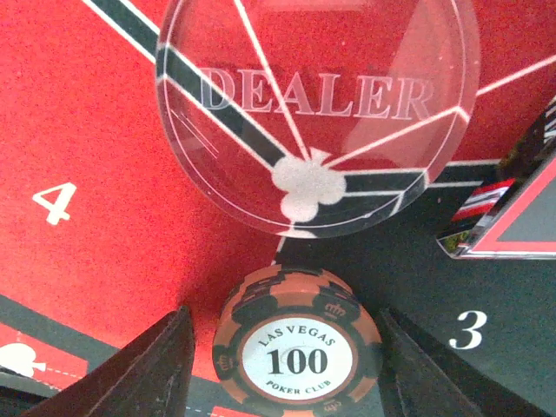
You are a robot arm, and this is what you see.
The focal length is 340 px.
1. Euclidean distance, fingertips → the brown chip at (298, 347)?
The straight-line distance between the gripper tips and the brown chip at (298, 347) is 1.8 centimetres.
